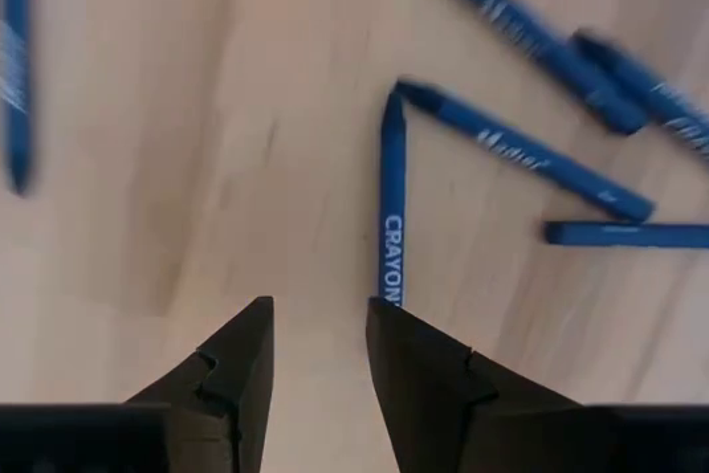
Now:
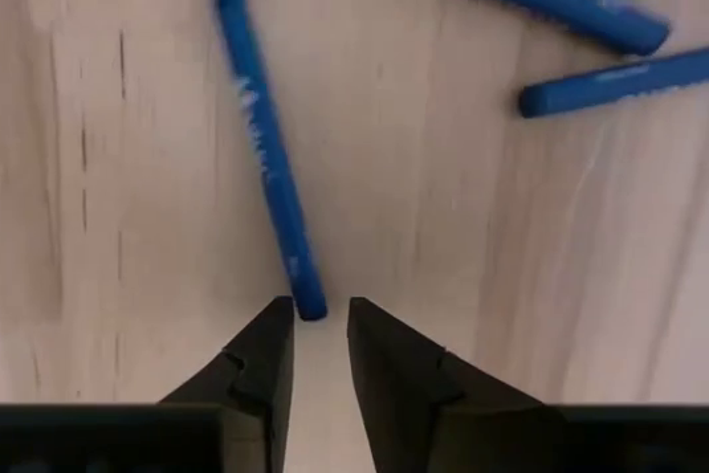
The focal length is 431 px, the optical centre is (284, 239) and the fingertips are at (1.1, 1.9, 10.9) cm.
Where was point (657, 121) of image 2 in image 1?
[640, 266]
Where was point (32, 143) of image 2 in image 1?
[188, 183]
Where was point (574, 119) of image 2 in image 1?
[581, 253]
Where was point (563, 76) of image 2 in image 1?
[577, 221]
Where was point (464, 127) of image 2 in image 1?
[502, 241]
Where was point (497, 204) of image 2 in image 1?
[516, 299]
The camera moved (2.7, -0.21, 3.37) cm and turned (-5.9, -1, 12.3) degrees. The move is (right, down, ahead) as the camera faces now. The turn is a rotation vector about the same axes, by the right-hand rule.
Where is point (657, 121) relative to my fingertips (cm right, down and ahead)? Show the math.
Same point in image 1: (640, 266)
Lens distortion: small
Without the rotation = (640, 266) rotated by (5.9, 1, -12.3) degrees = (648, 143)
Disparity in y = 143 − 121 = 22 px
Pixels from centre = 143 − 239 = -96 px
Depth = (focal length × move down − pixels from centre × move ahead) ÷ disparity = (431 × (-0.21) − (-96) × 3.37) ÷ 22 = (-90.51 − (-323.52)) ÷ 22 = 233.01 ÷ 22 = 10.6 cm
Right of the camera = (x − centre x) × depth ÷ focal length = (657 − 284) × 10.6 ÷ 431 = 9.2 cm
Down from the camera = (y − centre y) × depth ÷ focal length = (121 − 239) × 10.6 ÷ 431 = -2.9 cm
From the fingertips = (right, down, depth) − fingertips = (9.2, -2.9, 10.6) − (1.1, 1.9, 10.9) = (8.1, -4.8, -0.3) cm
Is that point where the fingertips would close? no
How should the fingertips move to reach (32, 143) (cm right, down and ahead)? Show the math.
Same point in image 1: (188, 183)
Lens distortion: small
Without the rotation = (188, 183) rotated by (5.9, 1, -12.3) degrees = (180, 159)
Disparity in x = 180 − 32 = 148 px
Pixels from centre = 180 − 284 = -104 px
Depth = (focal length × move right − pixels from centre × move ahead) ÷ disparity = (431 × 2.7 − (-104) × 3.37) ÷ 148 = (1163.7 − (-350.48)) ÷ 148 = 1514.18 ÷ 148 = 10.2 cm
Right of the camera = (x − centre x) × depth ÷ focal length = (32 − 284) × 10.2 ÷ 431 = -6.0 cm
Down from the camera = (y − centre y) × depth ÷ focal length = (143 − 239) × 10.2 ÷ 431 = -2.3 cm
From the fingertips = (right, down, depth) − fingertips = (-6.0, -2.3, 10.2) − (1.1, 1.9, 10.9) = (-7.1, -4.2, -0.7) cm
Is that point where the fingertips would close? no
